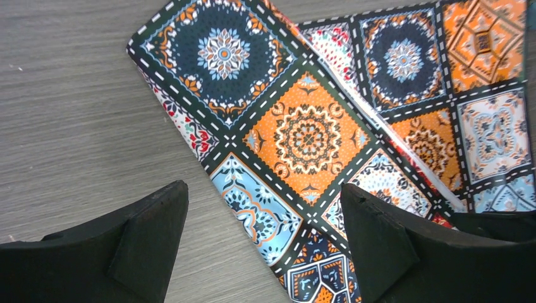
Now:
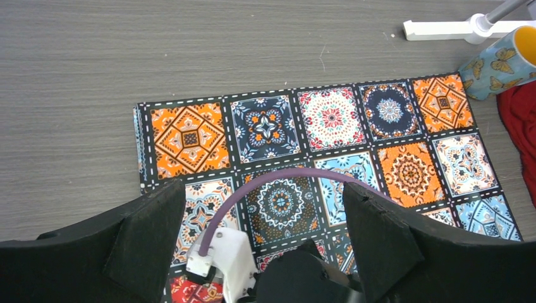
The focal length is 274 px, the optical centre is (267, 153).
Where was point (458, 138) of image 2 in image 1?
[493, 99]
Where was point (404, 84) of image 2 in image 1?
[430, 12]
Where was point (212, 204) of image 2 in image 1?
hidden
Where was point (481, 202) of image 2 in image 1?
[506, 187]
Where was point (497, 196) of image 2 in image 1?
[526, 175]
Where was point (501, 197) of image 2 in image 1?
[530, 177]
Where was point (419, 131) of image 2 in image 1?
[442, 92]
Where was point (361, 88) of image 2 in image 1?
[363, 24]
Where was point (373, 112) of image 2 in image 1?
[378, 66]
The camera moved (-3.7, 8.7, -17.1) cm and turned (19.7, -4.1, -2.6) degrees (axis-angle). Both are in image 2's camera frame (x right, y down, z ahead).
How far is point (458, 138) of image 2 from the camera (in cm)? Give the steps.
In image 1: (493, 99)
Lens distortion: small
With the camera's turn undone = (493, 99) rotated by (-19.7, 4.1, 2.6) degrees = (528, 205)
Parallax in x = 528 − 458 = 70 px
Pixels from centre = 528 − 267 = 261 px
Depth = (focal length × move right − pixels from centre × move ahead) / parallax = (274 × (-3.7) − 261 × (-17.1)) / 70 = (-1013.8 − (-4463.1)) / 70 = 3449.3 / 70 = 49.3 cm
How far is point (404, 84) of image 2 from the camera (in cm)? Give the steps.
In image 1: (430, 12)
Lens distortion: small
With the camera's turn undone = (430, 12) rotated by (-19.7, 4.1, 2.6) degrees = (443, 120)
Parallax in x = 443 − 404 = 39 px
Pixels from centre = 443 − 267 = 176 px
Depth = (focal length × move right − pixels from centre × move ahead) / parallax = (274 × (-3.7) − 176 × (-17.1)) / 39 = (-1013.8 − (-3009.6)) / 39 = 1995.8 / 39 = 51.2 cm
